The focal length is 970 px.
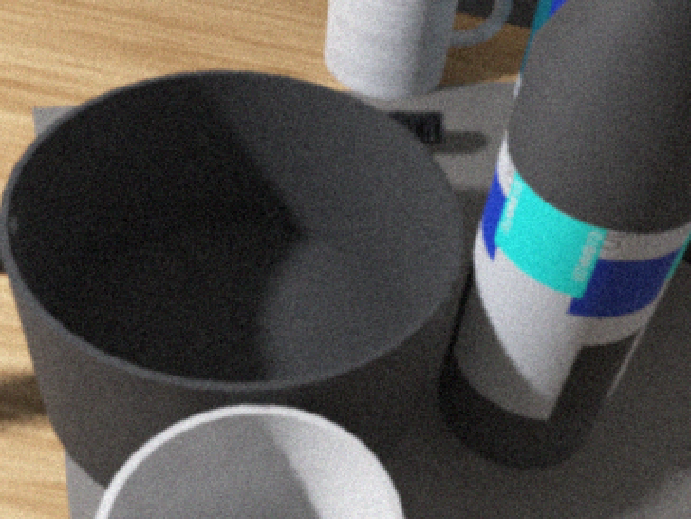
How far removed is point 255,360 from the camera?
442mm

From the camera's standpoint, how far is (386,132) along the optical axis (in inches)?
16.78

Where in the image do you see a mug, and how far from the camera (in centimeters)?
[393, 18], 54.5 centimeters

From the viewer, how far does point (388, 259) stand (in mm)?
467

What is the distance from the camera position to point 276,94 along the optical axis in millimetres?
440

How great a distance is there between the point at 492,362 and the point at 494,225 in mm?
62

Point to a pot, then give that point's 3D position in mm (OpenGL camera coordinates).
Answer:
[168,257], at (-83, 1, -479)

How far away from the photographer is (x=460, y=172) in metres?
0.548

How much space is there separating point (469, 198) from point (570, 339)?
7.67 inches

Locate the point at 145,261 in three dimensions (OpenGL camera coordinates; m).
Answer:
(-0.093, -0.001, -0.476)

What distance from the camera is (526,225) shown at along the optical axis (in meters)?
0.328

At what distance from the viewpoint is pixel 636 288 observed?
0.332 m

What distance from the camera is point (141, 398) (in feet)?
1.088

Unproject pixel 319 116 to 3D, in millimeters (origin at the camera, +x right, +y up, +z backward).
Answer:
(-11, 64, -443)
